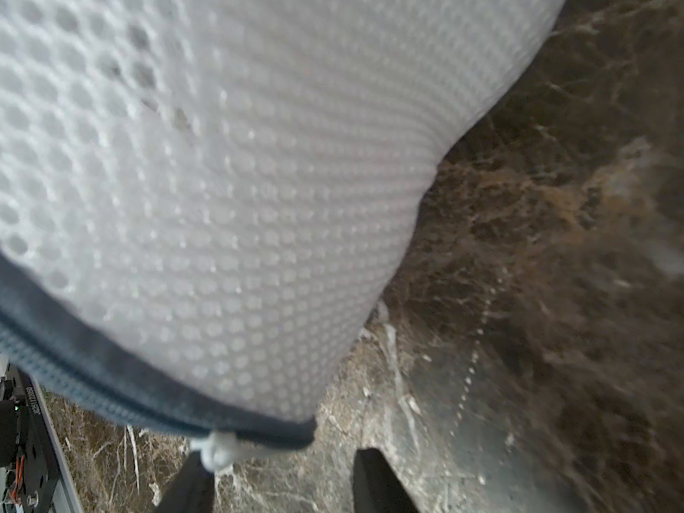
### how far away is pixel (575, 416) from the camera in this shot
Measure in cm.
12.8

### What depth would a depth sensor at the camera report for pixel (528, 306), in cm?
13.7

### Find the distance between pixel (492, 159) and the camera. Measure in cm.
14.8

### Where along the depth axis is pixel (171, 474), counting from the camera, in cm?
23.4

### Does pixel (574, 108) or pixel (153, 184) sit farther from the camera?
pixel (574, 108)

### Depth of pixel (133, 458) from the viewer, in cm?
26.1

### How much is the distance from pixel (528, 306) to pixel (133, 458), in cm?
26.7

### Length of the straight line joining pixel (492, 159) and pixel (575, 416), in cm?
7.8

